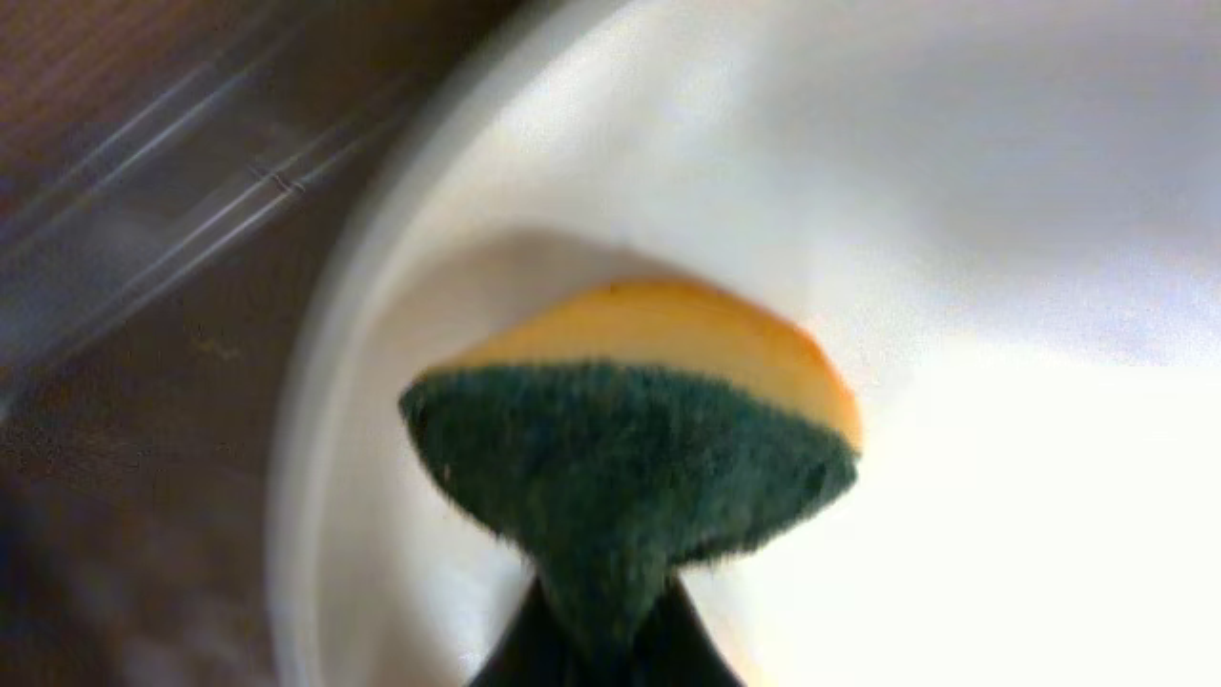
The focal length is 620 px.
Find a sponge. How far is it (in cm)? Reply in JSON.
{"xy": [638, 432], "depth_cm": 7.0}
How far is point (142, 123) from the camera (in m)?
0.10
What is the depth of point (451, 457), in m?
0.08
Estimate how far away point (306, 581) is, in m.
0.10
